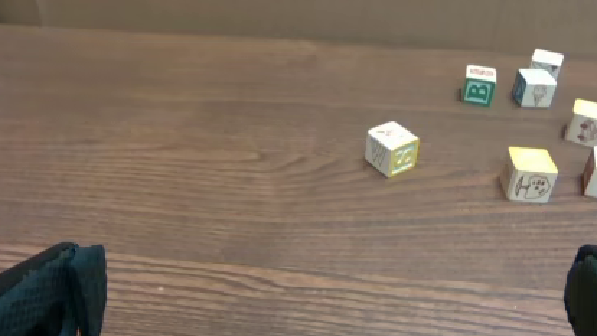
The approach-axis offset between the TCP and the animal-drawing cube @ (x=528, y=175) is 220 mm.
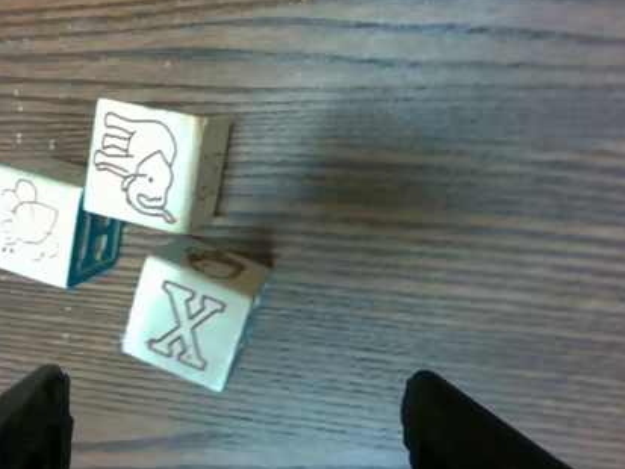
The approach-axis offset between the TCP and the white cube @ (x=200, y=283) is 37 mm.
